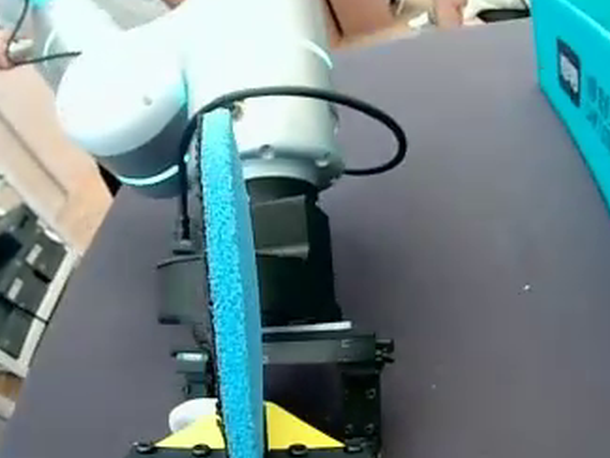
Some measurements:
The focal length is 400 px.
Input: If I'm looking through this camera, how far away is the point at (301, 167)?
[a] 38 cm
[b] 22 cm
[c] 7 cm
[d] 13 cm
Output: b
Input: Work out how far the point at (141, 30) is from the camera's viewpoint.
[a] 26 cm
[b] 18 cm
Output: a
Input: For this image, determine the depth of the point at (545, 363).
[a] 11 cm
[b] 22 cm
Output: b
Input: Give the depth of the point at (34, 419) relative to the camera.
[a] 33 cm
[b] 55 cm
[c] 12 cm
[d] 20 cm
Output: a
Input: What is the depth value of the point at (70, 107)?
[a] 9 cm
[b] 15 cm
[c] 25 cm
Output: c
Input: how far away is the point at (329, 122) from the camera in this shot
[a] 23 cm
[b] 12 cm
Output: a
Input: Looking at this photo, what's the depth of the point at (70, 359)?
[a] 38 cm
[b] 115 cm
[c] 66 cm
Output: a
